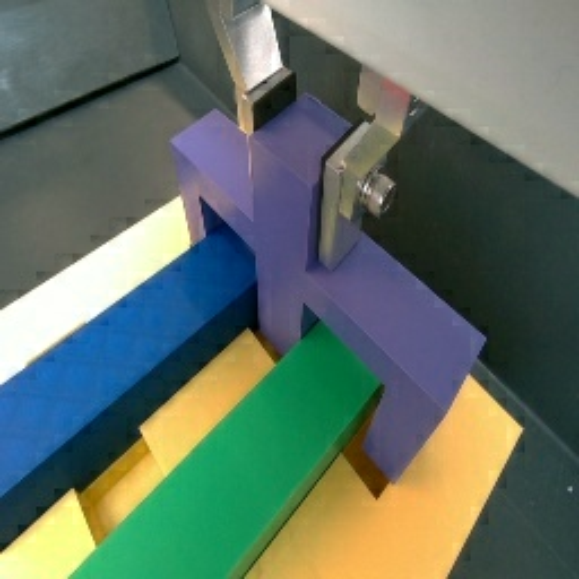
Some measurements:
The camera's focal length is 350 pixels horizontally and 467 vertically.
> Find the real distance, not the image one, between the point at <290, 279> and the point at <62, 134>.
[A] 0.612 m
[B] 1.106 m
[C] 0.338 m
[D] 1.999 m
[C] 0.338 m
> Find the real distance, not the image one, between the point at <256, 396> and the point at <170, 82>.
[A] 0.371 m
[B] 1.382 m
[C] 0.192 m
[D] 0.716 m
[A] 0.371 m
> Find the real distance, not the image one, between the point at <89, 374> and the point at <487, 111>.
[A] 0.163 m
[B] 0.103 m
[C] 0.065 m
[A] 0.163 m
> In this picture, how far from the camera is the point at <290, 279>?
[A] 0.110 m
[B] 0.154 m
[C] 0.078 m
[B] 0.154 m
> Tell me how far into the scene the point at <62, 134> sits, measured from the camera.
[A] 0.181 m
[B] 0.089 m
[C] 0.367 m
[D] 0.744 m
[C] 0.367 m
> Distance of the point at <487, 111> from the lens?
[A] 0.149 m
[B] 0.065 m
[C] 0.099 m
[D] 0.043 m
[B] 0.065 m
